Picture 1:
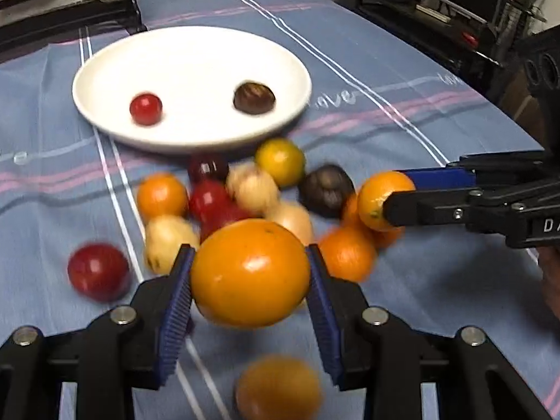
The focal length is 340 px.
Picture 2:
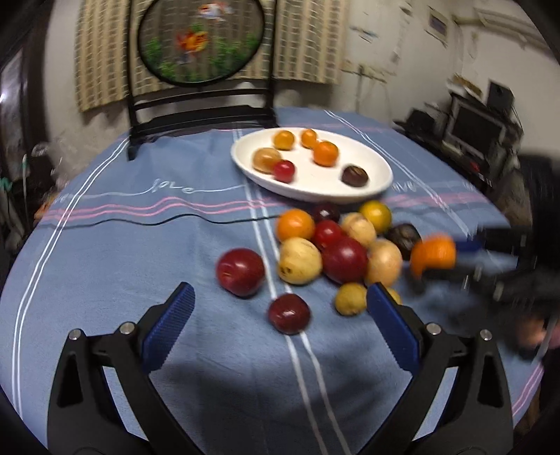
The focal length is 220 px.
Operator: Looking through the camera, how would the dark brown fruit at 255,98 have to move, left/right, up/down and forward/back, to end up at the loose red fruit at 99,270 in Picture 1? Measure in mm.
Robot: left 94; down 128; back 150
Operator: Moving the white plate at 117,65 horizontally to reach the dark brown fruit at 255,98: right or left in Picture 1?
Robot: right
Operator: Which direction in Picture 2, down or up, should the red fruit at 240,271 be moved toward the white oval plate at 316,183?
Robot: up
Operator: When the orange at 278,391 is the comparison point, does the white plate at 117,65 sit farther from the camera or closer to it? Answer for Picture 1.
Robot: farther
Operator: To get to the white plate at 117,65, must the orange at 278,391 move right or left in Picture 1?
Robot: left
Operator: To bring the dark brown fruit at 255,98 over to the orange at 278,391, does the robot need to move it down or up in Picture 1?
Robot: down
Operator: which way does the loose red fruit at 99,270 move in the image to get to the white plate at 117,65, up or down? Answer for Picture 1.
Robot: up
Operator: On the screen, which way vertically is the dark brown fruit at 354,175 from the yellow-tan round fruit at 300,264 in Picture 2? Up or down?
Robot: up
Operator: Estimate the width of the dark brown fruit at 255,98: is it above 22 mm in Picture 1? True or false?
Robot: True.
